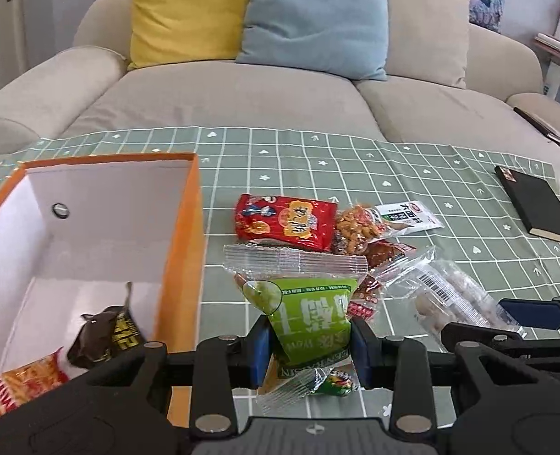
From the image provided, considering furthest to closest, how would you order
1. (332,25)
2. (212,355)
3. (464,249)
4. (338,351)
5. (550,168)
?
(332,25) > (550,168) > (464,249) > (338,351) > (212,355)

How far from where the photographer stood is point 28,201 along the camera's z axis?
0.31 meters

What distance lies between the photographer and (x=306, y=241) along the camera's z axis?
0.37 meters

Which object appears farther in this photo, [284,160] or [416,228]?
[284,160]

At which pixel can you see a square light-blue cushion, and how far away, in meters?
(315, 15), 0.858 meters

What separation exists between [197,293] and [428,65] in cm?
106.9

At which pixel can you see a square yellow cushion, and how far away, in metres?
(187,13), 0.881 metres

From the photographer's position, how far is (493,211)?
1.611 ft

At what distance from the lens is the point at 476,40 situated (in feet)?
3.43

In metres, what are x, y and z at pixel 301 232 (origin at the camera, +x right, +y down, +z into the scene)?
(0.024, 0.005, 0.381)

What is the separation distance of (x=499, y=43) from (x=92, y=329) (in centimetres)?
159.5

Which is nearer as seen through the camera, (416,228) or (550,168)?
(416,228)

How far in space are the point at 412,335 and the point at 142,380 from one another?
0.989 ft

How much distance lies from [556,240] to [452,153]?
284 mm

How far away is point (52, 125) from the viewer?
0.63m

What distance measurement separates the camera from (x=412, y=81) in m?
0.95

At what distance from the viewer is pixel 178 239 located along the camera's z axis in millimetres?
239

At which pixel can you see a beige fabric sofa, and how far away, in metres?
(267, 93), 0.750 metres

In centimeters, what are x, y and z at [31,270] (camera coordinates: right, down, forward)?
(-29.5, 4.6, 32.1)

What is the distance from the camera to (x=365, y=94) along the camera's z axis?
0.87 metres
